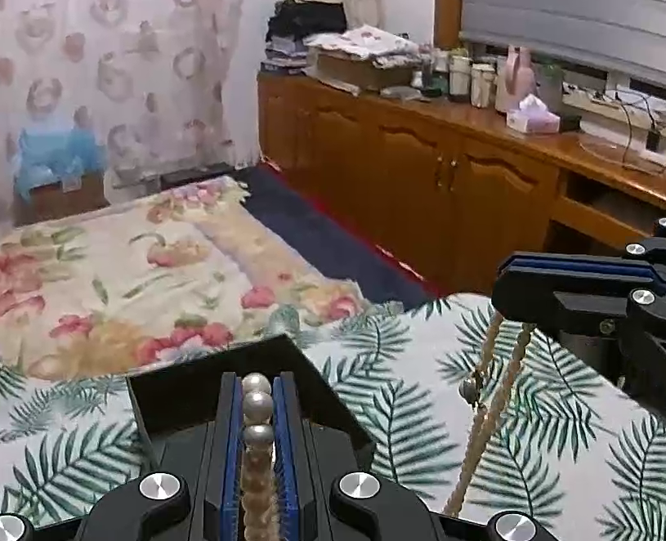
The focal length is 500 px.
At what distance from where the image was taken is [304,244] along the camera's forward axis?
1.24m

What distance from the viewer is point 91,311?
93.7cm

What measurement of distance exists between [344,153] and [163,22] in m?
0.95

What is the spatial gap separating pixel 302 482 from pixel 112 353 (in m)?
0.84

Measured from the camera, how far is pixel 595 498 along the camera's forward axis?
323 millimetres

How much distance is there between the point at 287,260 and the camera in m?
1.18

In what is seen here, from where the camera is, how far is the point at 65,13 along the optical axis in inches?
63.16

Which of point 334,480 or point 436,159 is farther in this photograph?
point 436,159

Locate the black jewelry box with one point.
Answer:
[178, 402]

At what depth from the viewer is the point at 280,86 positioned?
216.3 centimetres

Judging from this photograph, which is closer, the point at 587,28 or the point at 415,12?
the point at 587,28

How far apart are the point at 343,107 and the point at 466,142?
0.59 metres

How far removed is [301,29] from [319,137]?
1.671 feet

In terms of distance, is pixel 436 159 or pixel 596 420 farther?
pixel 436 159

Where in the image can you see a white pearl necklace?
(260, 492)

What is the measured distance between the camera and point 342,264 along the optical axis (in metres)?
1.17

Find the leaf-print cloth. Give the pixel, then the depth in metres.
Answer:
(15, 492), 0.281 metres

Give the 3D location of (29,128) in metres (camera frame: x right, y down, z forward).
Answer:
(-1.215, -0.582, 1.712)

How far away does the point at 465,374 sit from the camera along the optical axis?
443 mm

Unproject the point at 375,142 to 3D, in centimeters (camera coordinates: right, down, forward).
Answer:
(16.4, -46.9, 181.7)
